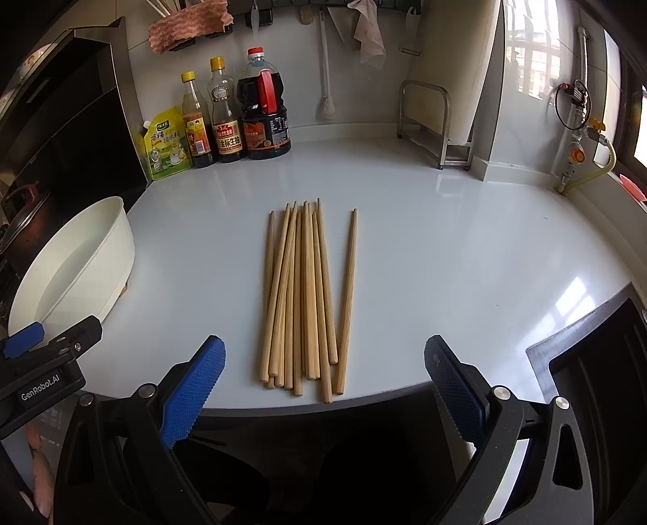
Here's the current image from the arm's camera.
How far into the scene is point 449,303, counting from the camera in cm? 21.9 centimetres
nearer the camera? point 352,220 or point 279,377 Point 279,377
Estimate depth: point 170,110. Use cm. 43.0 centimetres
